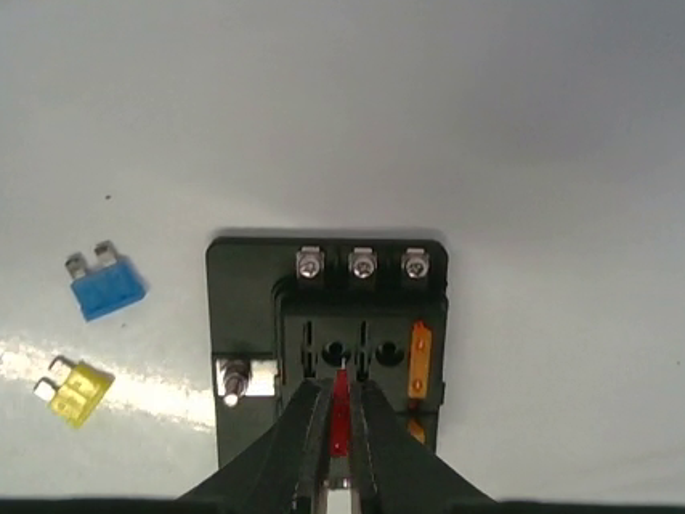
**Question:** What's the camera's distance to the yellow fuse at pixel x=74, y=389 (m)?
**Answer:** 0.198

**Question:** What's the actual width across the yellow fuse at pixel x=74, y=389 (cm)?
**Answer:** 1.8

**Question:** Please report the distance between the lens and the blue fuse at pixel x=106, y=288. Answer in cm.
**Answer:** 18.6

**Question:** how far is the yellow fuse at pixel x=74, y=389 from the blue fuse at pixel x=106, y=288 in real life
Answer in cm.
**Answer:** 3.7

